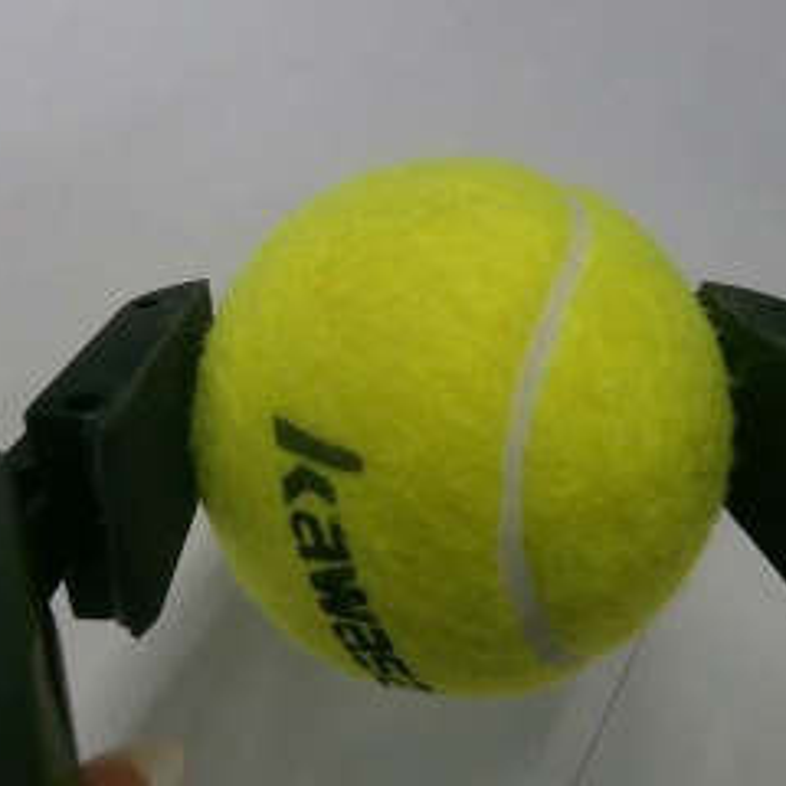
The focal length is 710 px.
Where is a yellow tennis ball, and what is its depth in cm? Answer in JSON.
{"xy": [466, 417], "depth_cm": 6.8}
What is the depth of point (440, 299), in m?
0.070
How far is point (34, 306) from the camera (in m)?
0.145
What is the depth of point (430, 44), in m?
0.207
